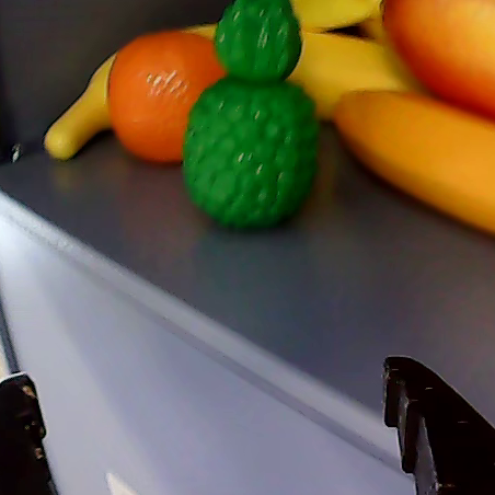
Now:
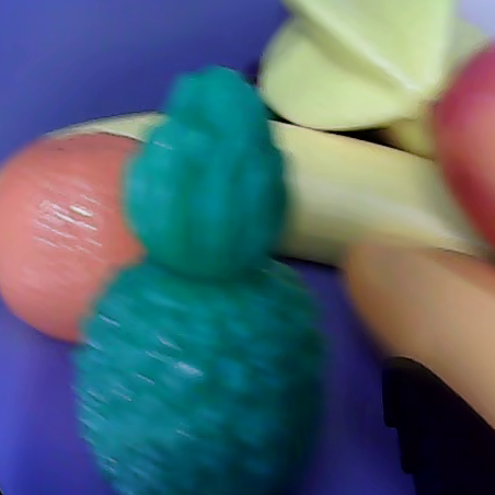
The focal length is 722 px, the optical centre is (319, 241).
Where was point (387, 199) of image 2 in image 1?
[362, 68]
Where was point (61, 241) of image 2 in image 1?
[162, 91]
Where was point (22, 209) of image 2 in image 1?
[136, 74]
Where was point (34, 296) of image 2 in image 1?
[144, 128]
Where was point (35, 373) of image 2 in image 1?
[143, 180]
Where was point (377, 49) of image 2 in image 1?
out of view
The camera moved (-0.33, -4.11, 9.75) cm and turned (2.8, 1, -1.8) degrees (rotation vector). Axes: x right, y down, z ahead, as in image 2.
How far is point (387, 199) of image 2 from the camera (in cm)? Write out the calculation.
Match in image 1: (362, 68)
Lens distortion: small
With the camera's turn undone = (362, 68) rotated by (-2.8, -1, 1.8) degrees = (354, 106)
Shift in y = 106 - 199 = -93 px
Pixels from centre = 106 - 241 = -135 px
Depth = (focal length * move down - pixels from centre * move ahead) / shift = (722 * (-4.11) - (-135) * 9.75) / (-93) = (-2967.42 - (-1316.25)) / (-93) = -1651.17 / (-93) = 17.8 cm
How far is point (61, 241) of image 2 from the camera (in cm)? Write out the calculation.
Match in image 1: (162, 91)
Lens distortion: too large to triangulate
Depth by eye: about 14.6 cm
